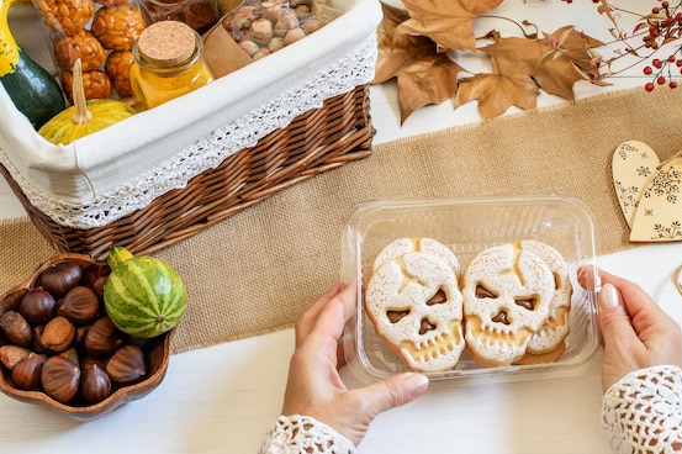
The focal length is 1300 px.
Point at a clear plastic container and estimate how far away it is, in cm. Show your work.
Location: (465, 244)
Edges: (342, 274), (593, 264)
Apparent size = √((593 − 342)² + (274 − 264)²) = 251 px
Physical size ≈ 20.5 cm
Depth = focal length × physical size ÷ apparent size = 1300 × 20.5 ÷ 251 = 106.2 cm
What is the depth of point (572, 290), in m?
1.017
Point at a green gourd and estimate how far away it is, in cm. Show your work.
Location: (83, 115)
Edges: (40, 133), (119, 100)
Apparent size = √((119 − 40)² + (133 − 100)²) = 86 px
Physical size ≈ 6.4 cm
Depth = focal length × physical size ÷ apparent size = 1300 × 6.4 ÷ 86 = 96.7 cm
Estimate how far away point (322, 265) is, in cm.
106.4
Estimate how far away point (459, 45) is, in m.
1.150
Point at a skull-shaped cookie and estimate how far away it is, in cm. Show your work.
Location: (417, 310)
Edges: (394, 258), (444, 369)
Apparent size = √((444 − 394)² + (369 − 258)²) = 122 px
Physical size ≈ 9.2 cm
Depth = focal length × physical size ÷ apparent size = 1300 × 9.2 ÷ 122 = 98.0 cm
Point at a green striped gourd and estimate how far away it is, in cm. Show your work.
Location: (143, 294)
Edges: (110, 251), (169, 328)
Apparent size = √((169 − 110)² + (328 − 251)²) = 97 px
Physical size ≈ 7.1 cm
Depth = focal length × physical size ÷ apparent size = 1300 × 7.1 ÷ 97 = 95.2 cm
